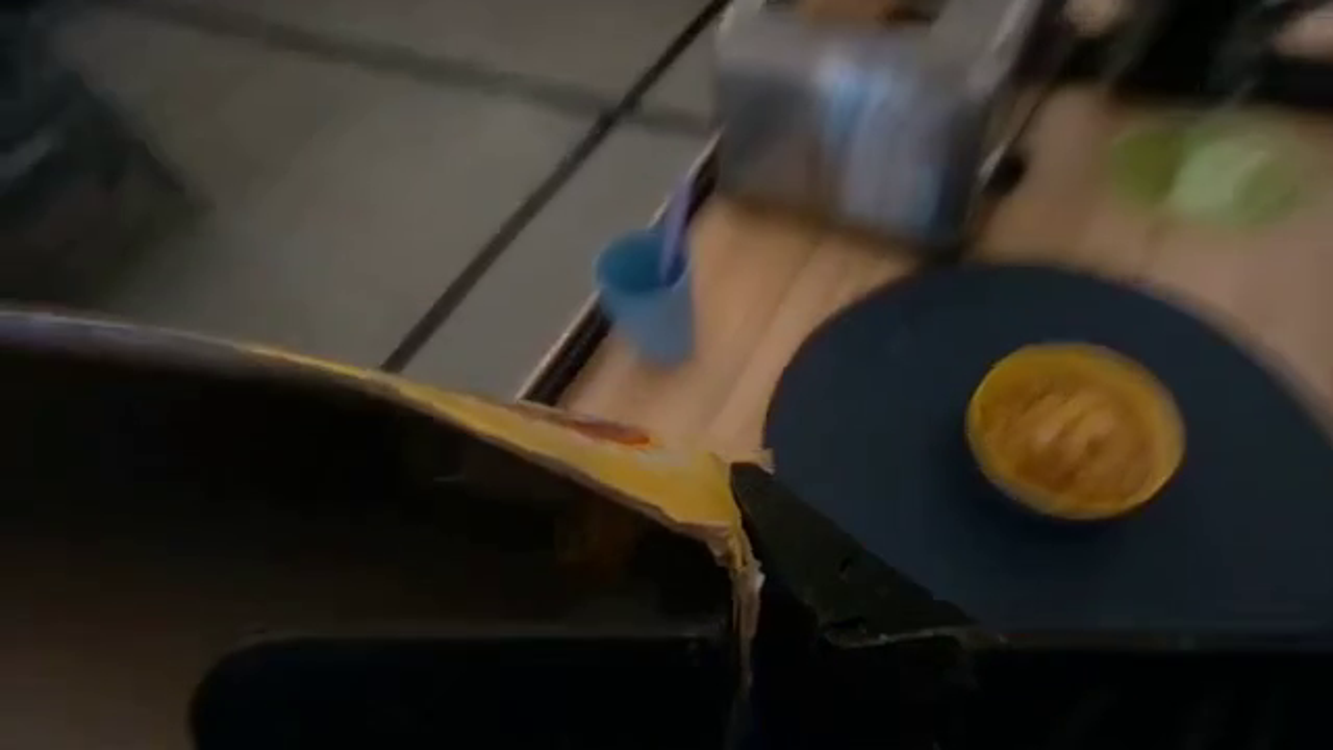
Q: Checking: how far is the small bowl at (1038, 361) from my camera right now in cm? Reply in plain English.
A: Somewhere near 47.0 cm.
Q: narrower than 10 cm, the blue cup? Reply YES or NO.
A: YES
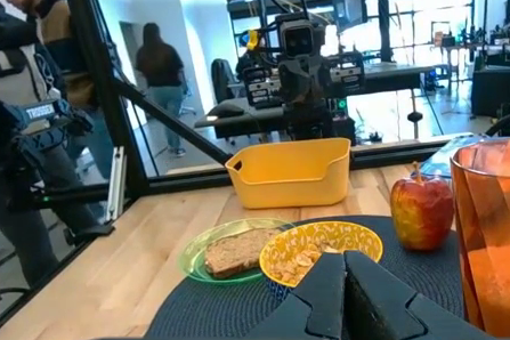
Q: Checking: how far is the yellow tub from my camera right now in cm? Reply in plain English.
A: Somewhere near 70.8 cm.
Q: narrower than 8 cm, the yellow tub? Reply YES or NO.
A: NO
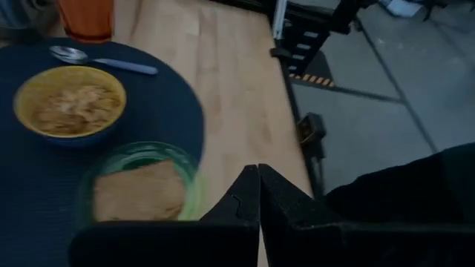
Q: Checking: how far is the cereal bowl at (45, 84) from my camera right now in cm? Reply in plain English.
A: Somewhere near 32.4 cm.
Q: narrower than 8 cm, the cereal bowl at (45, 84)? Reply YES or NO.
A: NO
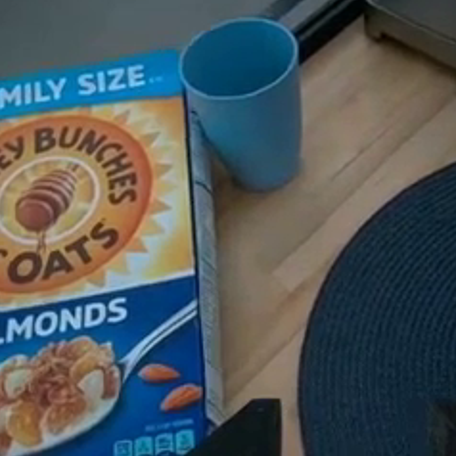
Q: Checking: how far is the blue cup from my camera right now in cm? Reply in plain English.
A: Somewhere near 43.4 cm.
